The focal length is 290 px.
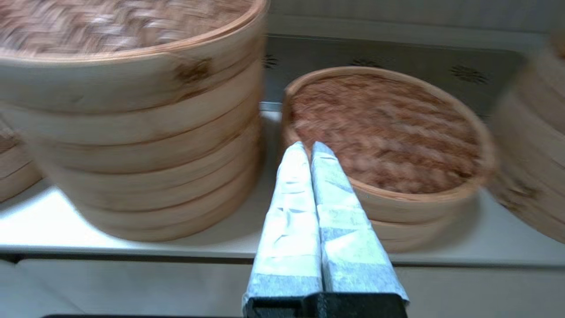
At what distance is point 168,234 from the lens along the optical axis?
0.344 metres

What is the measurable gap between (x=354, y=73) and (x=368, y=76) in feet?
0.064

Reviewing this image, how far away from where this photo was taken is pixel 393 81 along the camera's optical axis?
38.0 cm

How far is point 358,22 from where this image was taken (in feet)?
2.174

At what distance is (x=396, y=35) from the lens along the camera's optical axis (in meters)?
0.681

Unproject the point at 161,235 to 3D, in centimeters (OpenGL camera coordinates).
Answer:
(-14.8, -9.2, -34.3)

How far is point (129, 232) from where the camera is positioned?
337mm

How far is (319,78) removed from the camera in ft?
1.262

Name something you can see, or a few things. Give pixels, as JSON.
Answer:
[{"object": "darker woven lid", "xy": [388, 127]}]

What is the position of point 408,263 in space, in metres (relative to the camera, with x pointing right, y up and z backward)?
(0.166, -0.139, -0.378)

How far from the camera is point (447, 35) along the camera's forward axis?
0.681 meters

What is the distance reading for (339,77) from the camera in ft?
1.269
